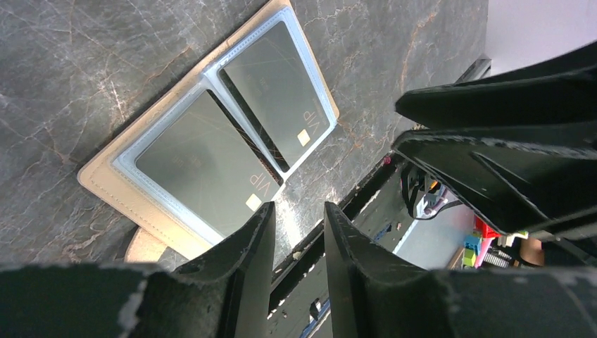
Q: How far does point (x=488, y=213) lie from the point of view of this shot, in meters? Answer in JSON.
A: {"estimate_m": 0.16}
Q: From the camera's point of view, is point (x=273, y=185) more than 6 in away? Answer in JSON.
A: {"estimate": true}
